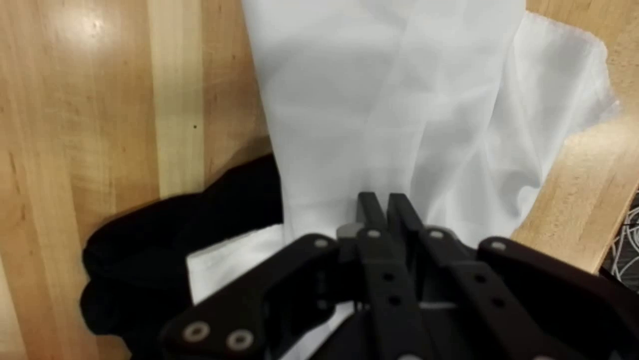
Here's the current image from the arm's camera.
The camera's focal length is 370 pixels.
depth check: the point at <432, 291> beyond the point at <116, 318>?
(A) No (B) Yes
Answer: (A)
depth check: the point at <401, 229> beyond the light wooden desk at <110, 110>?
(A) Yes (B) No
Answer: (B)
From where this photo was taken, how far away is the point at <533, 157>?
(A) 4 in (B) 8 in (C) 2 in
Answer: (B)
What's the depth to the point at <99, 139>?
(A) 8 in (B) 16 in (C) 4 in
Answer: (A)
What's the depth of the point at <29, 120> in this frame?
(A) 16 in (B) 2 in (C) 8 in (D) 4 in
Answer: (C)
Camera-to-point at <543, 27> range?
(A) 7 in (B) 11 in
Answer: (A)
